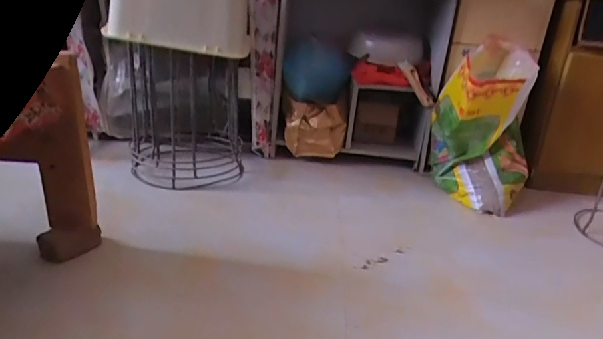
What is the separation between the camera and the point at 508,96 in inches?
41.15

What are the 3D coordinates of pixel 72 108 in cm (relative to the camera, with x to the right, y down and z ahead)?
(-41.7, -11.2, 78.9)

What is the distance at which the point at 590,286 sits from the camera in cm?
91.3

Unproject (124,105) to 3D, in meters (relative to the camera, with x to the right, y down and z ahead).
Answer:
(-0.557, -0.202, 1.359)

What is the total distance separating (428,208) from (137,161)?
0.802 m

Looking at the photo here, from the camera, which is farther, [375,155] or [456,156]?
[375,155]

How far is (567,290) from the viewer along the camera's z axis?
2.966 feet

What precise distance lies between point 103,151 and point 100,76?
0.783 ft

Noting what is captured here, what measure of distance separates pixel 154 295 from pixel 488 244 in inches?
29.34

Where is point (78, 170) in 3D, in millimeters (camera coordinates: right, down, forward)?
(-432, 2, 838)

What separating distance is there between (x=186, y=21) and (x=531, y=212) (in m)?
1.015

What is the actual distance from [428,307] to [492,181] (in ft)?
1.481

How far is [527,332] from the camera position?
825 millimetres

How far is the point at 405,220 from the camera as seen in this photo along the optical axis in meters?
1.061

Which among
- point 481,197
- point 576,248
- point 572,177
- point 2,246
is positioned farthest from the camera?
point 572,177

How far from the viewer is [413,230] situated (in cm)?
103.2

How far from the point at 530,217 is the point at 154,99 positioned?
1.050 meters

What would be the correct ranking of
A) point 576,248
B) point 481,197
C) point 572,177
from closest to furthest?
1. point 576,248
2. point 481,197
3. point 572,177

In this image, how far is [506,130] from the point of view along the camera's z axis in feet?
3.784

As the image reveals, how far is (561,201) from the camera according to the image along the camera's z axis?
1214mm

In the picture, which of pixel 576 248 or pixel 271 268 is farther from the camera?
pixel 576 248

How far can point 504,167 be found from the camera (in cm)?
116.9

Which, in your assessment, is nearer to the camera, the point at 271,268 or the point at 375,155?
the point at 271,268
